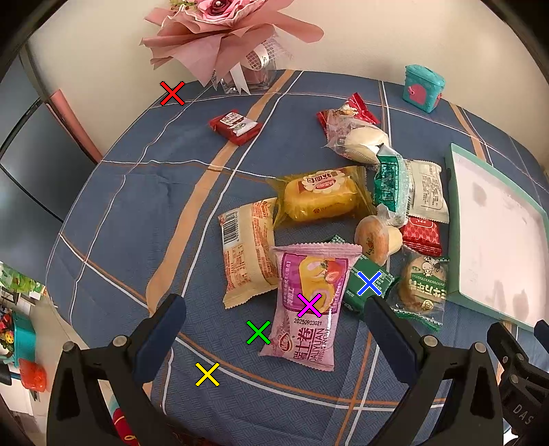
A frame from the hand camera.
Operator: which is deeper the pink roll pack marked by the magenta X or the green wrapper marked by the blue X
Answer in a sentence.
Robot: When the pink roll pack marked by the magenta X and the green wrapper marked by the blue X are compared by camera distance, the farther is the green wrapper.
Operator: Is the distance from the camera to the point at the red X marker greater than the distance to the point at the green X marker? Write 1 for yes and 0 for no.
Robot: 1
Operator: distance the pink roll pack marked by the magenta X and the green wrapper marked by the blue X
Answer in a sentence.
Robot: The straight-line distance between the pink roll pack marked by the magenta X and the green wrapper marked by the blue X is 59 millimeters.
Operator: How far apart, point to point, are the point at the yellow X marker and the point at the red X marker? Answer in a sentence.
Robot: The real-world distance between the point at the yellow X marker and the point at the red X marker is approximately 703 millimeters.
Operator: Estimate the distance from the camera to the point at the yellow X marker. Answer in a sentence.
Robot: From where the picture was taken, the point at the yellow X marker is about 161 millimeters away.
